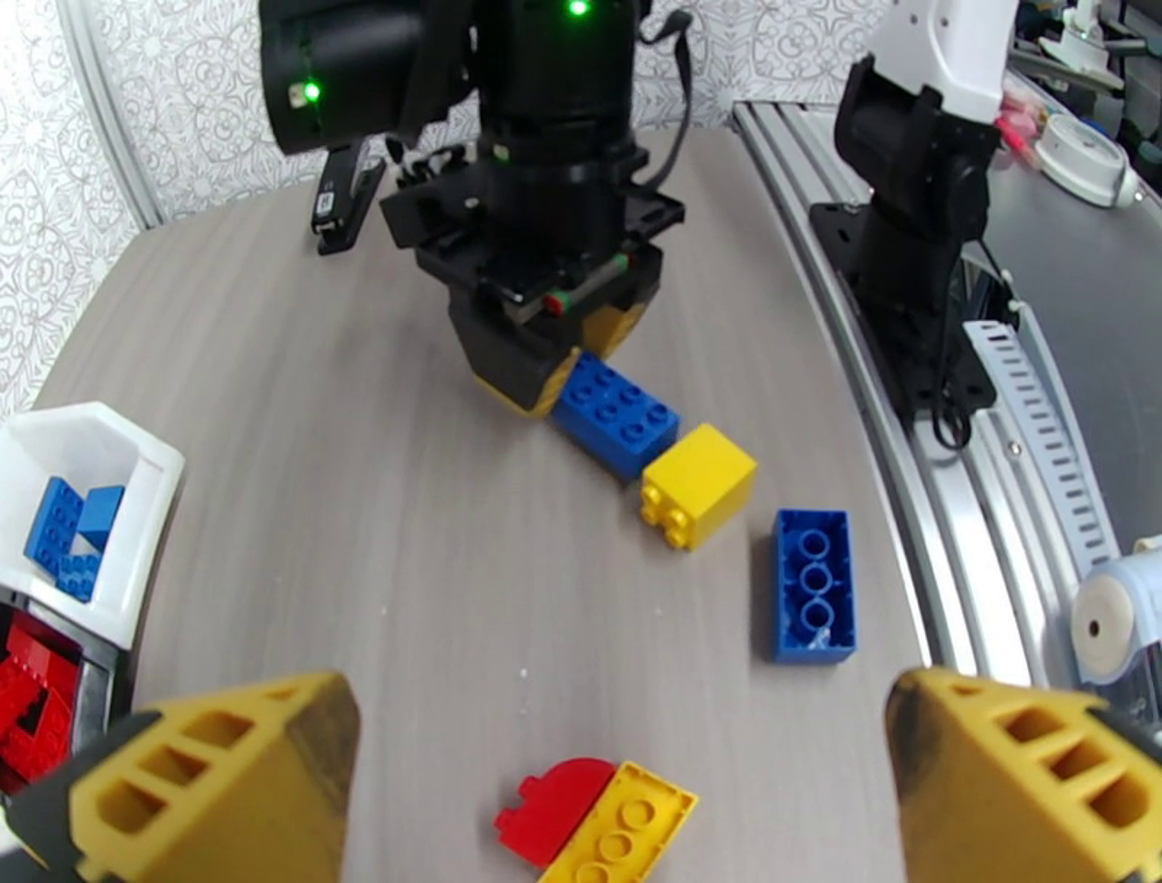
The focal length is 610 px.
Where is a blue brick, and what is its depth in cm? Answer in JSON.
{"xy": [603, 411], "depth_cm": 27.4}
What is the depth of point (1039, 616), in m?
0.224
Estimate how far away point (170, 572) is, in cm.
26.1
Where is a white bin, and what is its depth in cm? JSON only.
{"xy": [118, 449], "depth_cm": 25.8}
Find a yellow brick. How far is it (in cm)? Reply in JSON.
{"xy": [696, 485], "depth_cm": 24.9}
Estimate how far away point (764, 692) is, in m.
0.222
